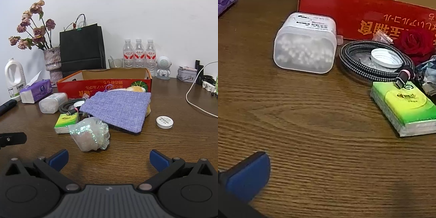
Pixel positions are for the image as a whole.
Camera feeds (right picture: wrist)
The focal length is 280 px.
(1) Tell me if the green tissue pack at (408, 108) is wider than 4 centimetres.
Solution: yep
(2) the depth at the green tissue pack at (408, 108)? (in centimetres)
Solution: 25.1 centimetres
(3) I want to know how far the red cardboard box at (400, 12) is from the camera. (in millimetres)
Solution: 379 millimetres
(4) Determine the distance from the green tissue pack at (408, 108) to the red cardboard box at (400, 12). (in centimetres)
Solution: 17.6 centimetres
